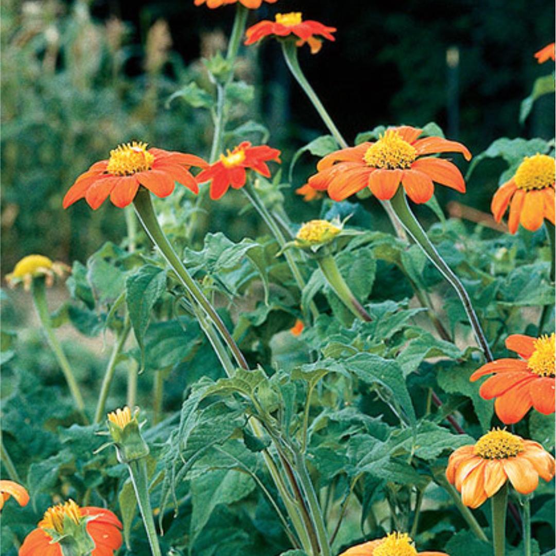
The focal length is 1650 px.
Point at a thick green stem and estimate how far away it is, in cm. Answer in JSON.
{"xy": [180, 269], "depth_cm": 73.7}
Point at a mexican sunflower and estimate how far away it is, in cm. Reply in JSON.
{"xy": [391, 167], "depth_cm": 77.1}
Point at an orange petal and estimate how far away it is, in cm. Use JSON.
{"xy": [441, 172], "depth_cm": 76.3}
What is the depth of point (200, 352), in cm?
92.1
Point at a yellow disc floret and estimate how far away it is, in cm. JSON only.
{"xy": [390, 152], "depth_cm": 77.3}
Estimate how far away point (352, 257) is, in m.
0.885
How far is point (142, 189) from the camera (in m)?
0.747
